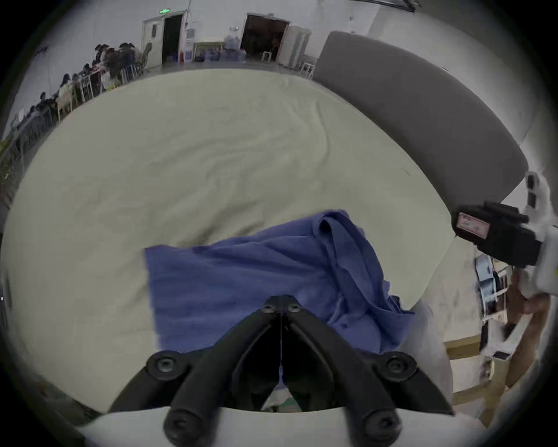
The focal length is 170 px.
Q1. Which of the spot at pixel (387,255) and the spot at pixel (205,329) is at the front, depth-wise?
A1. spot at pixel (205,329)

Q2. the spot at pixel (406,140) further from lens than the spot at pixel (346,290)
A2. yes

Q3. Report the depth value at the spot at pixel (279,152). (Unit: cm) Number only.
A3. 32.6

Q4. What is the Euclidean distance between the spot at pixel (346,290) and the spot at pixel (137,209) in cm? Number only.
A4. 31.8

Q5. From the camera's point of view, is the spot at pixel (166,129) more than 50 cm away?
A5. no

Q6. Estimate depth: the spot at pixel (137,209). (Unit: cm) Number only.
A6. 18.8

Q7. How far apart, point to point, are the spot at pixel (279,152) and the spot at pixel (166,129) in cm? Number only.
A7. 28.0

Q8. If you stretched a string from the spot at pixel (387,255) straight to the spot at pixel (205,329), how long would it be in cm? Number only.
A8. 30.1

